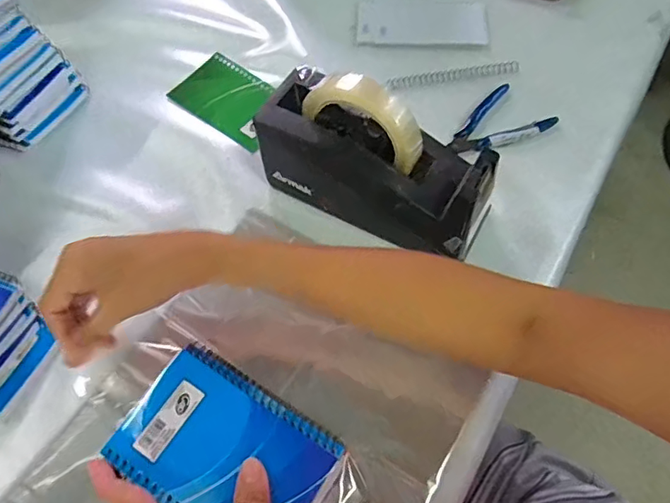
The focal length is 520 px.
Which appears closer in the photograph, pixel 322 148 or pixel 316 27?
pixel 322 148

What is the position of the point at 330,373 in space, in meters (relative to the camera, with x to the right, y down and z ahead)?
(-0.003, 0.099, 0.422)

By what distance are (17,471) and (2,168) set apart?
294 millimetres

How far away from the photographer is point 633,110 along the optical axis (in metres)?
0.56

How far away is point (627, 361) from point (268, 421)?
0.716 ft

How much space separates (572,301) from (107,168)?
44.4 cm

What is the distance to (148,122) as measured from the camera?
1.811ft

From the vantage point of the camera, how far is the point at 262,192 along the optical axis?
0.50 metres

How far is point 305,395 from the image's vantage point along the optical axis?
1.366 feet

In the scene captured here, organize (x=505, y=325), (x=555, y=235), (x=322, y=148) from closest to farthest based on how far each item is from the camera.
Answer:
(x=505, y=325), (x=322, y=148), (x=555, y=235)

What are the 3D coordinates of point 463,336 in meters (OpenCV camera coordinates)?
(0.082, 0.054, 0.329)

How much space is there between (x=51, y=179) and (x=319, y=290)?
0.33 metres

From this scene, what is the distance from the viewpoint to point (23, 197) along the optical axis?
0.51 m

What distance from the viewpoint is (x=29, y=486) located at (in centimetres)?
37.9

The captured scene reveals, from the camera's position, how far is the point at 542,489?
19.78 inches

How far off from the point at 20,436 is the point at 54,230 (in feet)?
0.59

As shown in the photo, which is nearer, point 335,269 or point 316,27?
point 335,269

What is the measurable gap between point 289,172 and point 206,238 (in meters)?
0.14

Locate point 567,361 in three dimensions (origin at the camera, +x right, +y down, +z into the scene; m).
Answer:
(0.134, 0.064, 0.294)

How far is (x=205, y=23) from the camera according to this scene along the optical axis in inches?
23.94

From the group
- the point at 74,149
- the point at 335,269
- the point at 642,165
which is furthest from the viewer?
the point at 642,165

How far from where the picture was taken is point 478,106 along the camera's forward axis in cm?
54.7
